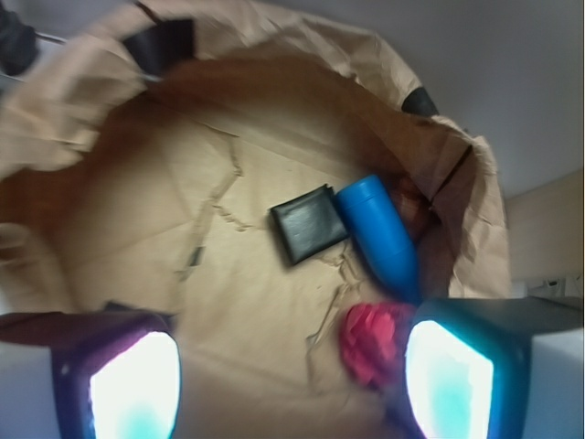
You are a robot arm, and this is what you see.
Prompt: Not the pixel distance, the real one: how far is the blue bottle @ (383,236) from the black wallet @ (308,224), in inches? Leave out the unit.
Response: 2.3

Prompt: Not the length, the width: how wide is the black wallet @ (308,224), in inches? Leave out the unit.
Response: 2.1

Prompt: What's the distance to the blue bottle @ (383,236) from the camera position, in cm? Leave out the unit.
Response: 23.5

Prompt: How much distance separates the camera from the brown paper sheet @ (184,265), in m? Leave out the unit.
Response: 0.238

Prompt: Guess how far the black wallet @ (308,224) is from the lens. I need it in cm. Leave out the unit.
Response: 24.3

